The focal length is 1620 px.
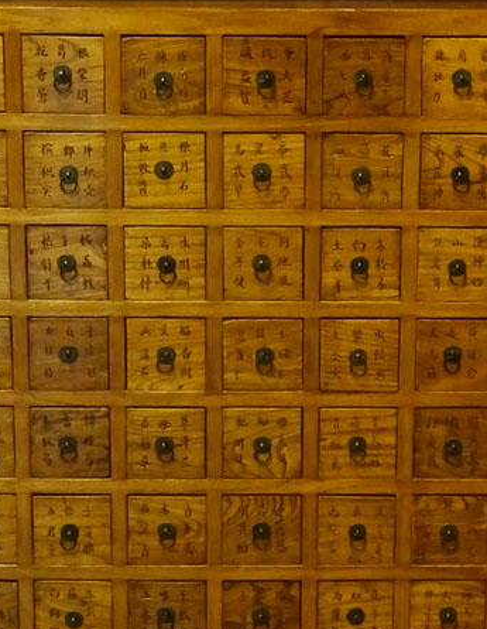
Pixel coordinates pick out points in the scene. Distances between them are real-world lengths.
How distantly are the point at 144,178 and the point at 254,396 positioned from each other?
1.34ft

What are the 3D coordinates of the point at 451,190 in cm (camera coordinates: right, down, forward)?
(34, -20, 264)

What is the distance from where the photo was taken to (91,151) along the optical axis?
2.63 m

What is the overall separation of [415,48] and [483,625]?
101 cm

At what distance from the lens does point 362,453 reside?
2.75 meters

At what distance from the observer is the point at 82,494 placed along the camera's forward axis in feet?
9.11

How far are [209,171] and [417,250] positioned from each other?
0.36 m

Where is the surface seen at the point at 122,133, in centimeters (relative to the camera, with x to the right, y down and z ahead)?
(-19, -29, 262)

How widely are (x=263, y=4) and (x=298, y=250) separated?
403mm

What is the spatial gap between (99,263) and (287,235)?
31 cm

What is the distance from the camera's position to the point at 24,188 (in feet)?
8.69

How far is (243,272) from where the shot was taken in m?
2.68

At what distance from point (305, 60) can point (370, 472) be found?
0.71m

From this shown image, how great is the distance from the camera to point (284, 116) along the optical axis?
8.56 feet

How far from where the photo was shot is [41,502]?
2.78 m

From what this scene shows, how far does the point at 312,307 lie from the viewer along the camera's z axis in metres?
2.68

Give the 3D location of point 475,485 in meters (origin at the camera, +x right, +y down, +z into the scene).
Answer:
(0.40, 0.29, 2.76)

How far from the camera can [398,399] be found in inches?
107
